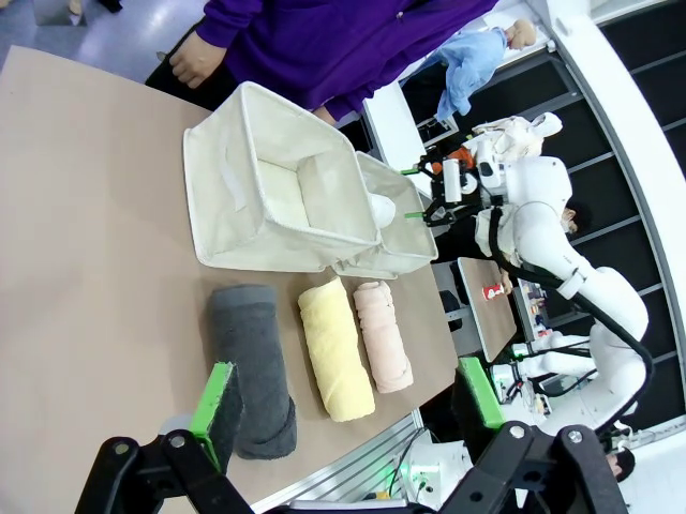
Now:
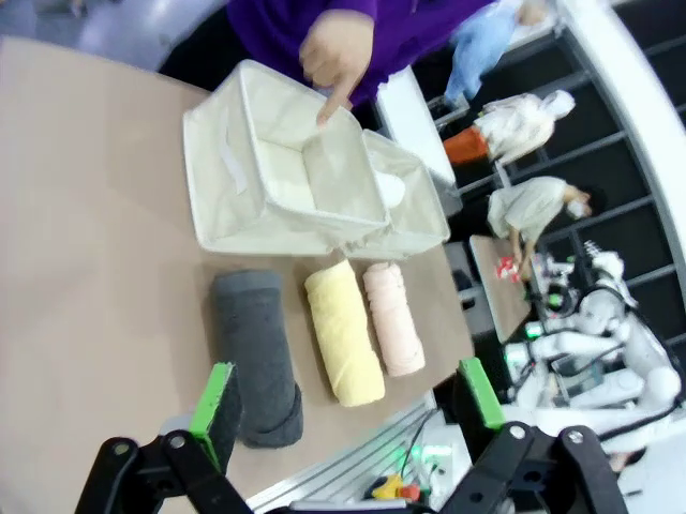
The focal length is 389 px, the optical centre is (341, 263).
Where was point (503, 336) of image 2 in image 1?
[490, 356]
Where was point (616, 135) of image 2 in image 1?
[605, 155]
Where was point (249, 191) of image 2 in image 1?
[247, 208]
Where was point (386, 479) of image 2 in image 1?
[375, 495]
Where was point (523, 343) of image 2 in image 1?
[510, 364]
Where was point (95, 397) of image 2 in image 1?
[95, 406]
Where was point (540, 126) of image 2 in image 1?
[529, 148]
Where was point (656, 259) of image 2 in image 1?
[643, 278]
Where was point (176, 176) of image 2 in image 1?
[175, 191]
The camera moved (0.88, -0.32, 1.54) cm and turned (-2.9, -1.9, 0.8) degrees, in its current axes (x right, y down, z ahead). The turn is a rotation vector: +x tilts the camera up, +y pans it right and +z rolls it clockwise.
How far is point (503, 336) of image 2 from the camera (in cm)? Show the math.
Same point in image 1: (490, 356)
Lens distortion: too large to triangulate
Estimated depth ≈ 201.5 cm
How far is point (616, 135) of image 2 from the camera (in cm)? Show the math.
Same point in image 1: (605, 155)
Lens distortion: too large to triangulate
Estimated depth ≈ 323.8 cm
